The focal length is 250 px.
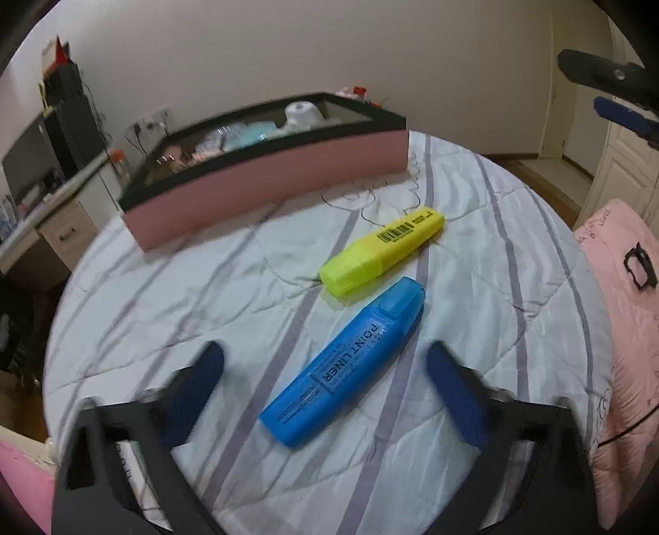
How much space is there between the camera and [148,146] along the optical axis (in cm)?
97.8

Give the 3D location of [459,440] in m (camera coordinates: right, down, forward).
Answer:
(0.058, 0.073, 0.079)

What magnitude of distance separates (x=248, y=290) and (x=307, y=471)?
4.17 inches

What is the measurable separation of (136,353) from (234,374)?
0.241 ft

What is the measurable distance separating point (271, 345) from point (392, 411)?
0.067m

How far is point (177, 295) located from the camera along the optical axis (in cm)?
15.2

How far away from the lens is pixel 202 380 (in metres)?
0.088

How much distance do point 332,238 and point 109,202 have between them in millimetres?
1217

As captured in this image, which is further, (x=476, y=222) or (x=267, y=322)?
(x=476, y=222)

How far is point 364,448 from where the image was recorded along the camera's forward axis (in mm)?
85

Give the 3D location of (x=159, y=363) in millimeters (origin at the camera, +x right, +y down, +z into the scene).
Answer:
(-94, 53, 117)

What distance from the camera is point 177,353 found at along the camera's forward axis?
0.122 meters

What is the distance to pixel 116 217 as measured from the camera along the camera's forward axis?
25.4cm

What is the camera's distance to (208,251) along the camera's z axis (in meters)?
0.180

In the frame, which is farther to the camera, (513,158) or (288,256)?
(513,158)

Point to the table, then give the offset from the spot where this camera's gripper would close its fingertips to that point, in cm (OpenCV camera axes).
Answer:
[165,296], offset (-10.9, -1.7, 2.1)

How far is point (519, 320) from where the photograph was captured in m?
0.112

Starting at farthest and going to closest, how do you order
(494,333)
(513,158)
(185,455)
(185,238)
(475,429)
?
1. (513,158)
2. (185,238)
3. (494,333)
4. (185,455)
5. (475,429)
